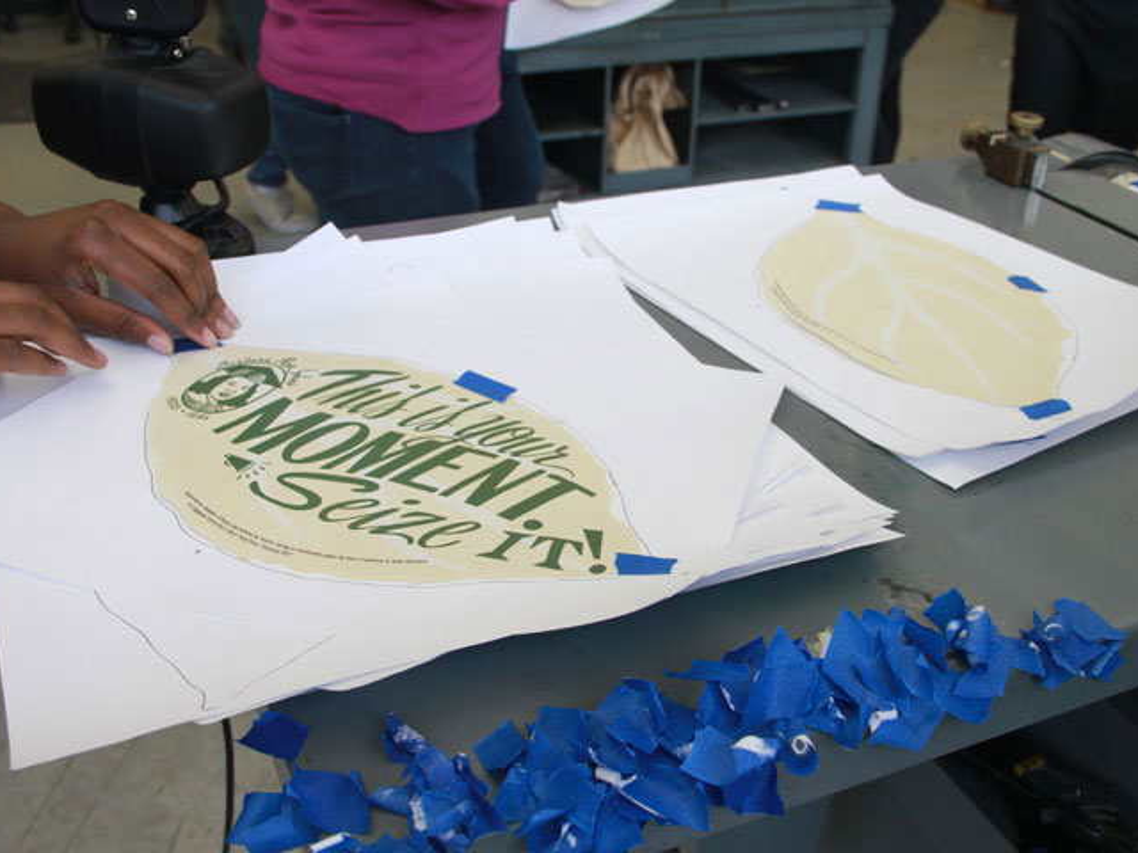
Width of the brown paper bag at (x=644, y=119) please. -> 0.105 m
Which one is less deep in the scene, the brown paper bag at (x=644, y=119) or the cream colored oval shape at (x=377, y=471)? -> the cream colored oval shape
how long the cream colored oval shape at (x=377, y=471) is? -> 0.300 m
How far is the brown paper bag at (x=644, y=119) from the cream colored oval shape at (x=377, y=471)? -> 1.967 m
